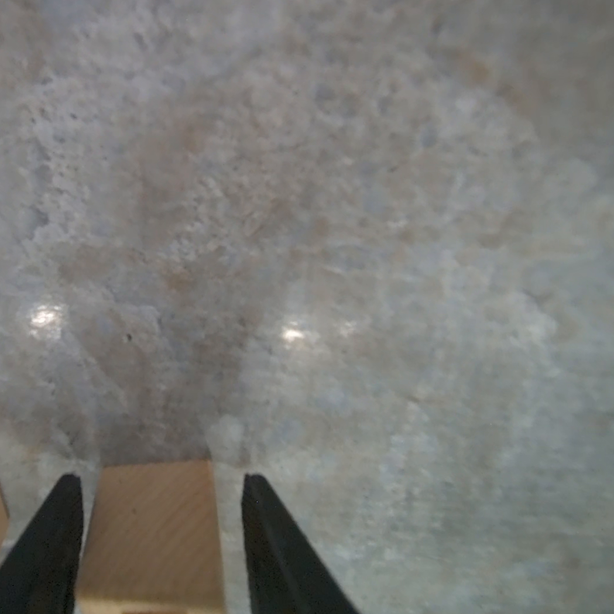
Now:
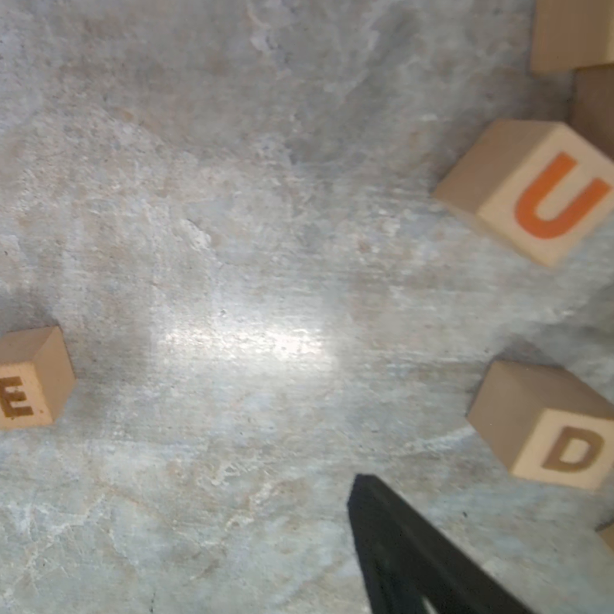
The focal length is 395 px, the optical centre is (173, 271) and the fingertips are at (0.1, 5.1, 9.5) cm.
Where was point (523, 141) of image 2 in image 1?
out of view
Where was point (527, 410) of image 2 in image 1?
out of view
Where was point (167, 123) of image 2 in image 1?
[563, 94]
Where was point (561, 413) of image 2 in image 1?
out of view
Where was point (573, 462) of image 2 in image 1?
out of view
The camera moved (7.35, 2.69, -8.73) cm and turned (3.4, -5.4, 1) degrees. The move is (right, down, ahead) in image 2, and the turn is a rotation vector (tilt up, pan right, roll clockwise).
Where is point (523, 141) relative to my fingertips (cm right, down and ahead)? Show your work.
Same point in image 1: out of view, so can't triangulate
Depth ~ 11.5 cm
Right of the camera ~ 10.3 cm
Down from the camera ~ -3.5 cm
Offset = (right, down, depth) - fingertips = (10.3, -3.5, 11.5) - (0.1, 5.1, 9.5) = (10.2, -8.6, 2.0) cm
Between the fingers? no
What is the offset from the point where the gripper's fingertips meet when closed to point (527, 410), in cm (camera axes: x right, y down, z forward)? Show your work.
Same point in image 1: out of view, so can't triangulate
Depth ~ 14.3 cm
Right of the camera ~ 12.9 cm
Down from the camera ~ 4.7 cm
Offset = (right, down, depth) - fingertips = (12.9, 4.7, 14.3) - (0.1, 5.1, 9.5) = (12.8, -0.4, 4.8) cm
Between the fingers? no
